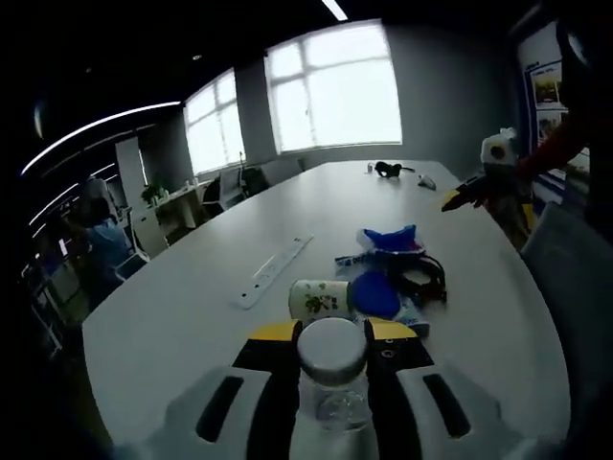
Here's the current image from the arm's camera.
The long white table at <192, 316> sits 32 centimeters from the camera.
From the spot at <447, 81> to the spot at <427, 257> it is 235 centimeters.
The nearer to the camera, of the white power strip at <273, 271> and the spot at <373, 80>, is the white power strip at <273, 271>.
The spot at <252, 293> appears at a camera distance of 38 centimeters.
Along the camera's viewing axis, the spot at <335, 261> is 42 centimeters out.
